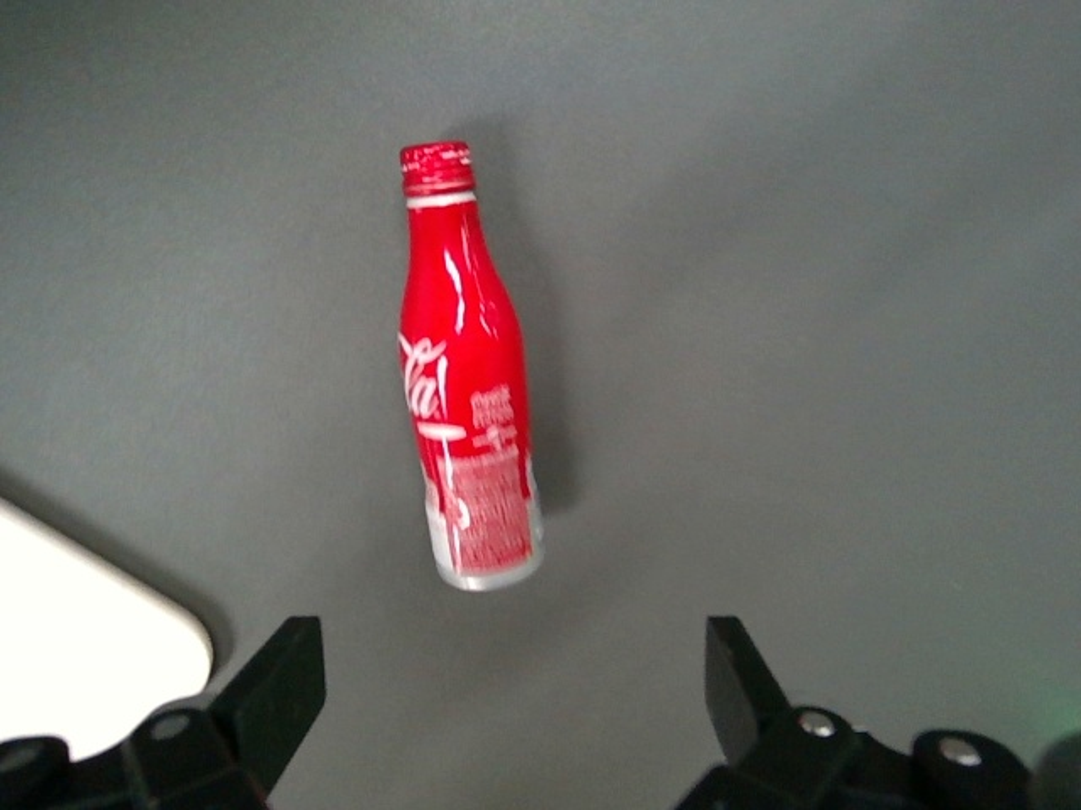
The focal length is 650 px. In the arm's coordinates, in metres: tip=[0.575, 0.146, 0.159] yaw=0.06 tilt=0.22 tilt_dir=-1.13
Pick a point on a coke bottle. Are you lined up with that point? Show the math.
Coke bottle: at (468, 429)
Where the gripper would land: (501, 450)
Gap right in the image ≈ -0.011 m
Gap up in the image ≈ 0.012 m
Image right, in the arm's axes = (cos(yaw), sin(yaw)) = (cos(0.06), sin(0.06)) = (0.998, 0.060)
Image up, in the arm's axes = (-sin(yaw), cos(yaw)) = (-0.060, 0.998)
Move = gap right * image right + gap up * image up = -0.011 * (0.998, 0.060) + 0.012 * (-0.060, 0.998) = (-0.012, 0.011) m
Target = tip + move = (0.575, 0.146) + (-0.012, 0.011) = (0.563, 0.157) m
Distance to move = sqrt((-0.012)^2 + 0.011^2) = 0.016 m
Lined up (within 0.02 m)? 0.016 < 0.02, so yes
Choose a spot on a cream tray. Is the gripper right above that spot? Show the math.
Cream tray: at (85, 604)
Where the gripper would land: (501, 450)
Gap right in the image ≈ -0.212 m
Gap up in the image ≈ -0.092 m
Image right, in the arm's axes = (cos(yaw), sin(yaw)) = (cos(0.06), sin(0.06)) = (0.998, 0.060)
Image up, in the arm's axes = (-sin(yaw), cos(yaw)) = (-0.060, 0.998)
Move = gap right * image right + gap up * image up = -0.212 * (0.998, 0.060) + (-0.092) * (-0.060, 0.998) = (-0.206, -0.105) m
Target = tip + move = (0.575, 0.146) + (-0.206, -0.105) = (0.369, 0.041) m
Distance to move = sqrt((-0.206)^2 + (-0.105)^2) = 0.231 m
Lined up (within 0.02 m)? 0.231 >= 0.02, so no
